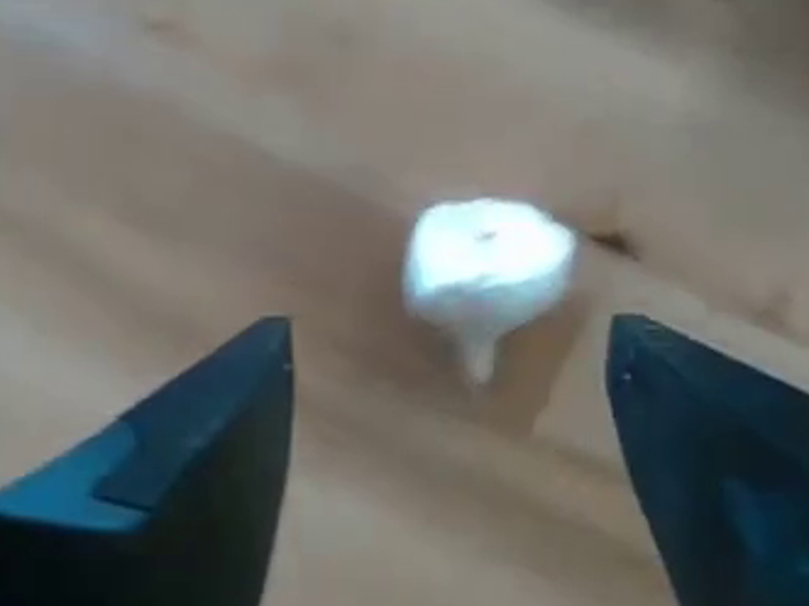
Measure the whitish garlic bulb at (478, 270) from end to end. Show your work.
Physical size: about 3.3 cm
Edge pixels: (434, 323), (532, 208)
Size in pixels = sqrt((532 - 434)^2 + (323 - 208)^2) = 151 px
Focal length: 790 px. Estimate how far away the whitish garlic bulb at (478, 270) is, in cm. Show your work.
Depth = focal length * physical size / size in pixels = 790 * 3.3 / 151 = 17.3 cm
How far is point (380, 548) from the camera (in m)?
0.191
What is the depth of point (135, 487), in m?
0.060
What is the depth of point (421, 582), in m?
0.191
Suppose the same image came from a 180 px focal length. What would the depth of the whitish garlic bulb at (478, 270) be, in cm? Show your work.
Depth = focal length * physical size / size in pixels = 180 * 3.3 / 151 = 3.9 cm
